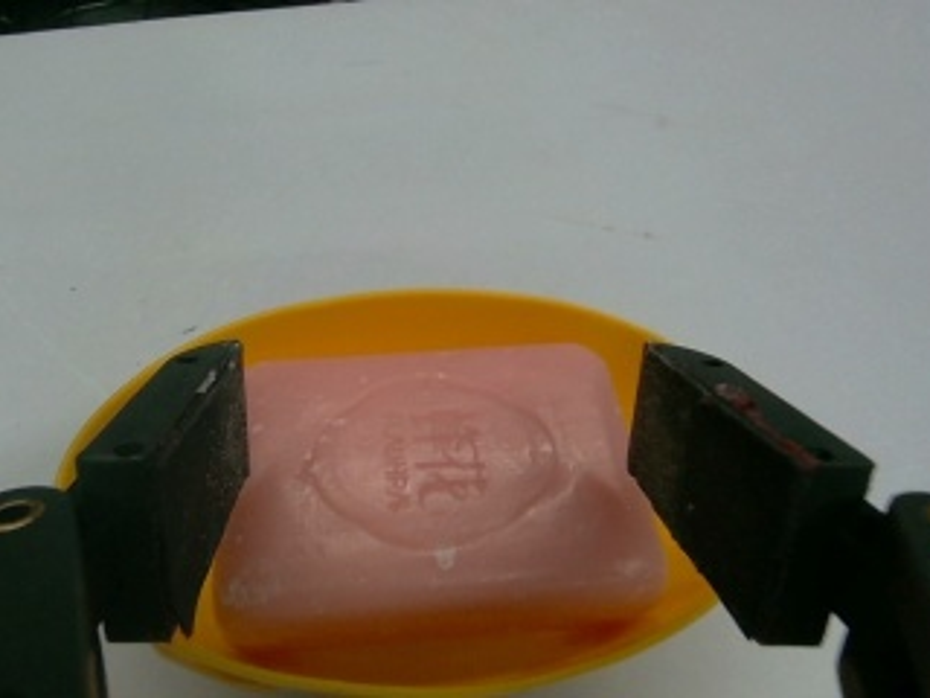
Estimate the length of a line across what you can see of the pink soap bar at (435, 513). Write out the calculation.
Real size ≈ 5.1 cm
Edges: (425, 352), (443, 631)
Size in the image = sqrt((443 - 425)^2 + (631 - 352)^2) = 280 px
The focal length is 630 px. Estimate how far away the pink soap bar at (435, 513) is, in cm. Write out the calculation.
Depth = focal length * real size / size in the image = 630 * 5.1 / 280 = 11.5 cm
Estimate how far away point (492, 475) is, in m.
0.112
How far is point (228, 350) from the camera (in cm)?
9.2
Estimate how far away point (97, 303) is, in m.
0.203
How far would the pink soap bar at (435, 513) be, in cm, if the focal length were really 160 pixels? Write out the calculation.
Depth = focal length * real size / size in the image = 160 * 5.1 / 280 = 2.9 cm
